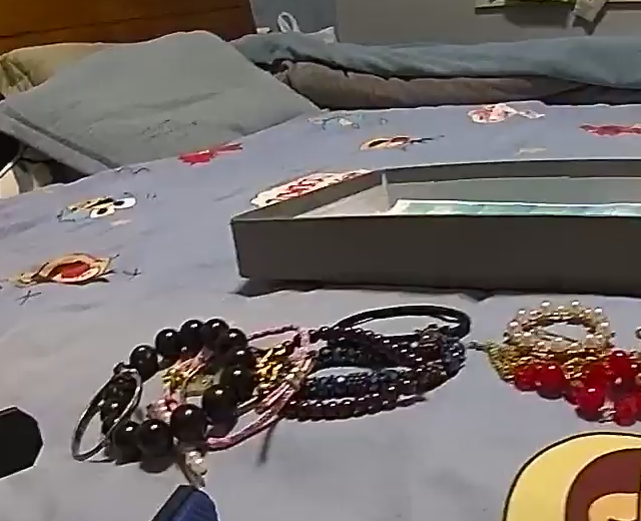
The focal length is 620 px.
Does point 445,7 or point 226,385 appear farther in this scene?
point 445,7

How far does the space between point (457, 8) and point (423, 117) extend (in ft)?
5.026

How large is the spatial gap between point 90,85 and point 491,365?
1.141 metres

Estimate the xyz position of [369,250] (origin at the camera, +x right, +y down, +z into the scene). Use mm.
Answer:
(25, -5, 315)

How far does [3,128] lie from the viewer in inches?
42.18

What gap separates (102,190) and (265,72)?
2.621ft

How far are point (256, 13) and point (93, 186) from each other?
1559 mm

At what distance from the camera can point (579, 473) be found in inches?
6.16

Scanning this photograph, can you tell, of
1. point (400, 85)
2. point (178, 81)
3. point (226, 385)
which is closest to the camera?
point (226, 385)

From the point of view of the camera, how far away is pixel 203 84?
1.328 metres

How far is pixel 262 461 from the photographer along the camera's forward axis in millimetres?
206

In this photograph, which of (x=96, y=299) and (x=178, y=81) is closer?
(x=96, y=299)

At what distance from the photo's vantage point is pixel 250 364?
10.04 inches

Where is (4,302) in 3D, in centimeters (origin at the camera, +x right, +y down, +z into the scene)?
(-24.0, 2.4, 42.0)

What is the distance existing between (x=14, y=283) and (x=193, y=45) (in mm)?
1137

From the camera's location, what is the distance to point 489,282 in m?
0.281

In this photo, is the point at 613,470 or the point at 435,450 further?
the point at 435,450

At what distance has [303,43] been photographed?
5.276 ft

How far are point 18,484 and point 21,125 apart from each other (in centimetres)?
100.8

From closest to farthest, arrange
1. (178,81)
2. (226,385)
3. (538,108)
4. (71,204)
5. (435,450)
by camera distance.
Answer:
(435,450) < (226,385) < (71,204) < (538,108) < (178,81)

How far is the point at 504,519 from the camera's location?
0.150 metres

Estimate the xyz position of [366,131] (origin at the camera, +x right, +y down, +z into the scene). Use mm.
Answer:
(74, -224, 1061)

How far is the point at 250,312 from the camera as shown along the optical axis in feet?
1.074
